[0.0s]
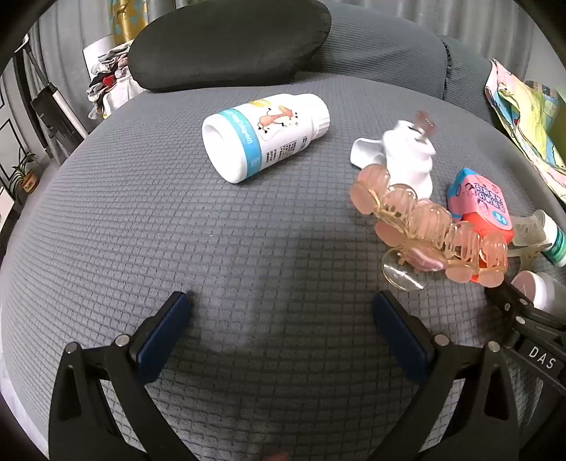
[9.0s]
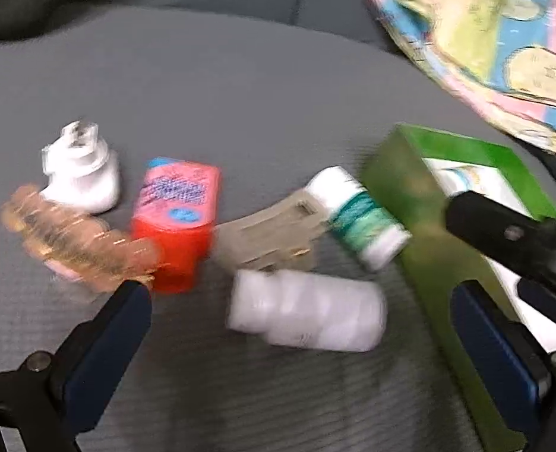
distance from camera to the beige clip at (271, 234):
236 mm
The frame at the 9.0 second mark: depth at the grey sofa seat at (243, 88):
373 mm
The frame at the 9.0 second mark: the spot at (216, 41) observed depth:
426 mm
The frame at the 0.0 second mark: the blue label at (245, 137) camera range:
124 mm
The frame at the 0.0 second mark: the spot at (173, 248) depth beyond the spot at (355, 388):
40 mm
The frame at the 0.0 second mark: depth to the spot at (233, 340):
89 mm
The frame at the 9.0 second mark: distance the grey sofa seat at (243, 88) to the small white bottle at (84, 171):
221 mm
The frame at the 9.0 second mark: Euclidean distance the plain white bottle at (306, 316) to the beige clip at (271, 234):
67 mm
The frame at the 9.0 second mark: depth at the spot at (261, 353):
206 mm
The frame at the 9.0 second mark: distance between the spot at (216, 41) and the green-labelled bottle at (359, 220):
322 mm
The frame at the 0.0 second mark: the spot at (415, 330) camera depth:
67 mm
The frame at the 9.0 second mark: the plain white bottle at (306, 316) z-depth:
187 mm
